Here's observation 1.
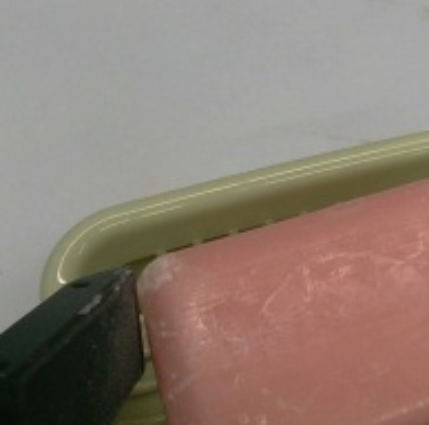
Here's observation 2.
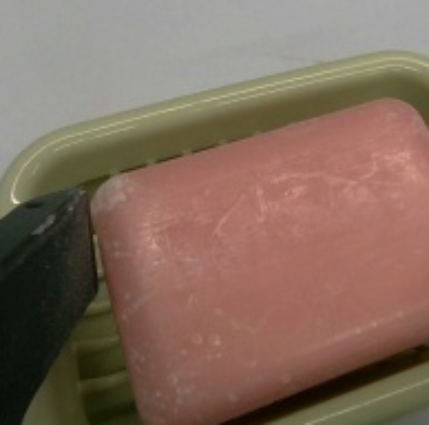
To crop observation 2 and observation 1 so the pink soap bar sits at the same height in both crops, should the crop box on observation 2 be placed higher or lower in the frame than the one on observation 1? higher
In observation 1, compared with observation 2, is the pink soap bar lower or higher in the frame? lower
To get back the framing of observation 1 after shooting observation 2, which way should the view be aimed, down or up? up
